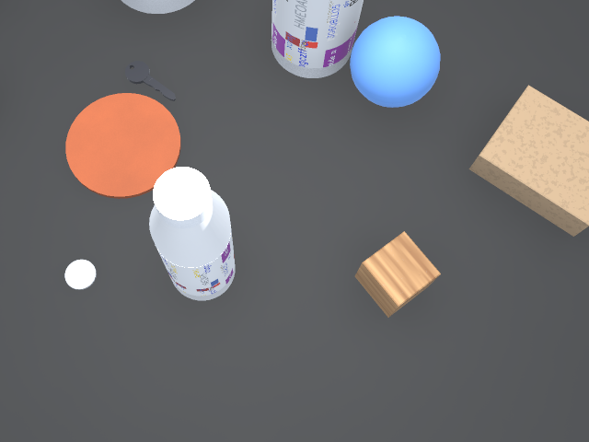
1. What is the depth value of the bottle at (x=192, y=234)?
Approximately 14.4 in
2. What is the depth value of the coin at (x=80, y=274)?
Approximately 18.9 in
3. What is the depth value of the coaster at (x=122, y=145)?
Approximately 20.2 in
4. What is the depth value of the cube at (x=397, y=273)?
Approximately 18.0 in
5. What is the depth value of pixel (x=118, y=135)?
Approximately 20.3 in
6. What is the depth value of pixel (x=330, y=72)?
Approximately 21.4 in
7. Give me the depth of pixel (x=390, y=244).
Approximately 18.2 in
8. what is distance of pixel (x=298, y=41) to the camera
Approximately 19.8 in
